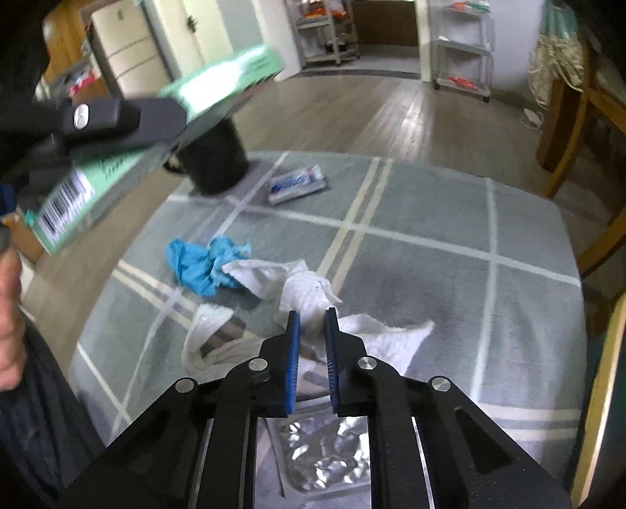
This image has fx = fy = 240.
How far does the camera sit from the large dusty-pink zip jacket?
I can't tell, because I don't see any large dusty-pink zip jacket.
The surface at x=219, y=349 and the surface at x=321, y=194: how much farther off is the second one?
3.0 inches
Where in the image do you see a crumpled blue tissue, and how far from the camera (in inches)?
x=199, y=266, 6.7 inches
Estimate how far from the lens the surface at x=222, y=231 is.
9.0 inches
